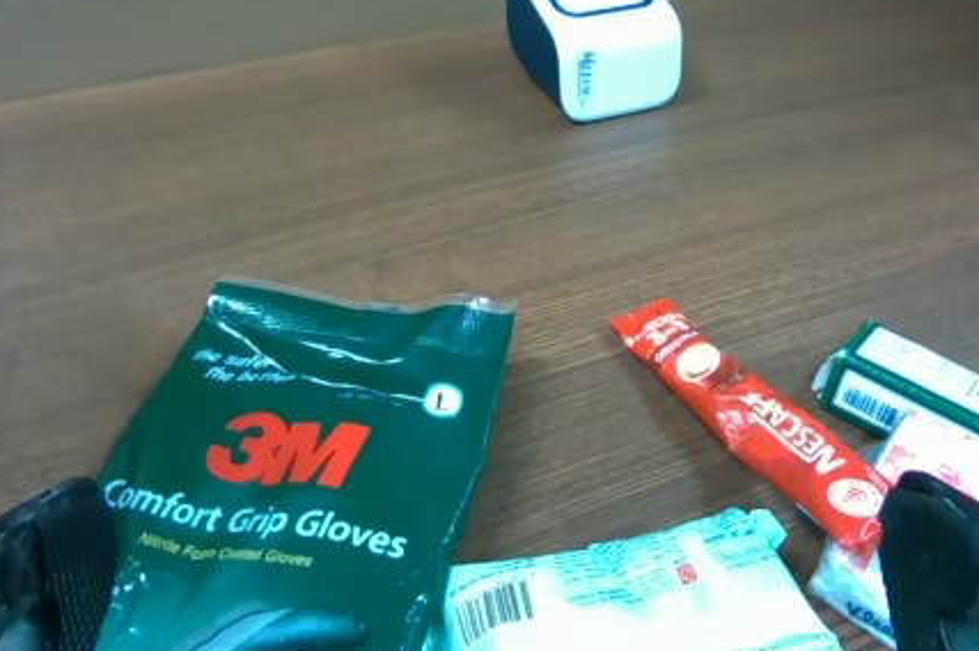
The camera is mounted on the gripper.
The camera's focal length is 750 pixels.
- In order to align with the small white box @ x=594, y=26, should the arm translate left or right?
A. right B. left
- A
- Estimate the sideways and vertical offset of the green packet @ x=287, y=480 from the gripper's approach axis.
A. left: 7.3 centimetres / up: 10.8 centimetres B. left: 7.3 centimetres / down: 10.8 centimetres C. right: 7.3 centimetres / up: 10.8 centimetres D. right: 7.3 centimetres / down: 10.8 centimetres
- B
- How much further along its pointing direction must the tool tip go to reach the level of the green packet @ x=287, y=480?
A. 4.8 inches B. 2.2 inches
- A
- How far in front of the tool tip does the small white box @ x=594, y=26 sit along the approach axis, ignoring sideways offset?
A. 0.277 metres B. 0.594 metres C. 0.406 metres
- C
